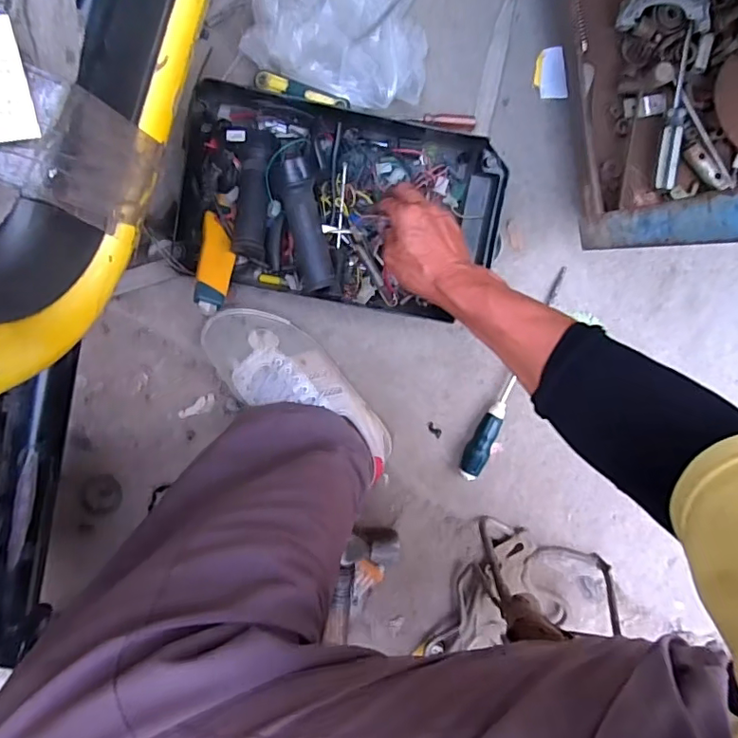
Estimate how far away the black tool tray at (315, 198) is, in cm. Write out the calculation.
Edge pixels: (177, 202), (504, 202)
Real span ≈ 37.4 cm
Span in the image = 504 - 177 = 327 px
Focal length ≈ 530 px
Depth = focal length · real span / span in the image = 530 · 37.4 / 327 = 60.6 cm
